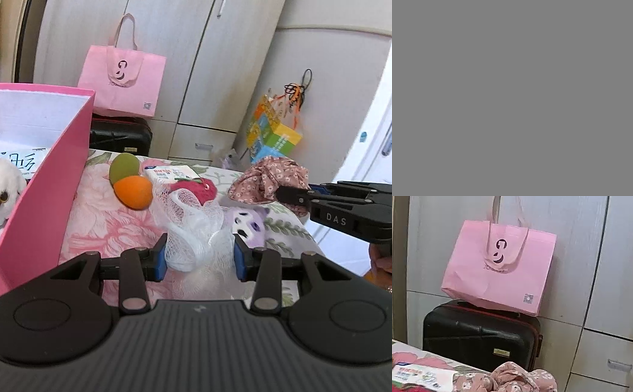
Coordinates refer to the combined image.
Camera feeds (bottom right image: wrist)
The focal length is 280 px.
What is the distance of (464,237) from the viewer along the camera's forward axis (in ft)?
2.964

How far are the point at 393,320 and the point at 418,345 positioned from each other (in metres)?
0.246

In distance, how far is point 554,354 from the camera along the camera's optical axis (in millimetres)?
1022

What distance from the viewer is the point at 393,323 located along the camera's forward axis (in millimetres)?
1281

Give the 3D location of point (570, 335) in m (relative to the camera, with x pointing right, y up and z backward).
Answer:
(0.210, -0.144, -0.991)

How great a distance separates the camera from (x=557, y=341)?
1009 millimetres

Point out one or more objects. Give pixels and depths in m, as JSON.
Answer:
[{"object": "black suitcase", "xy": [479, 338], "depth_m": 0.806}, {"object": "pink tote bag", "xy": [498, 271], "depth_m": 0.854}]

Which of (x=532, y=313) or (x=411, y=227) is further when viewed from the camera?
(x=411, y=227)

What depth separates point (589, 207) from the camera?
0.868m

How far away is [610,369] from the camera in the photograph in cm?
98.6

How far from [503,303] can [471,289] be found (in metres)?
0.112

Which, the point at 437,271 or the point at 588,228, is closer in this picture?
the point at 588,228

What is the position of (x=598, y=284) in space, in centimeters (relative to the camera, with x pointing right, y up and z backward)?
(29.0, 4.3, -92.4)

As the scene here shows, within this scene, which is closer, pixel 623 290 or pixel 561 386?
pixel 623 290

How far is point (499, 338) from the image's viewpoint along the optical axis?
796 mm

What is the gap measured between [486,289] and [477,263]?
88 mm

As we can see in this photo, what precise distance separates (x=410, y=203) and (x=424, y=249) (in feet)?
0.638

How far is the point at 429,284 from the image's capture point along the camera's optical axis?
106.5 cm
